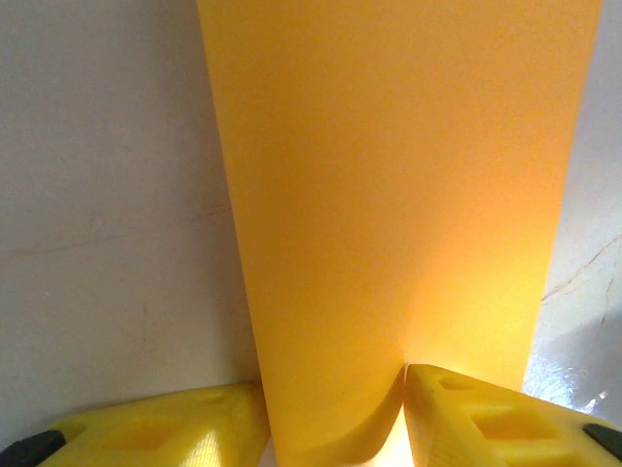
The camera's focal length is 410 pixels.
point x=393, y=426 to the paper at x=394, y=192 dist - 2.4 in
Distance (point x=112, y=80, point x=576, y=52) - 3.8 in
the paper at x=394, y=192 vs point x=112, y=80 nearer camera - point x=112, y=80
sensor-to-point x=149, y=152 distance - 2.4 in
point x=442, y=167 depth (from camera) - 3.3 in
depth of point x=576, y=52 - 3.6 in
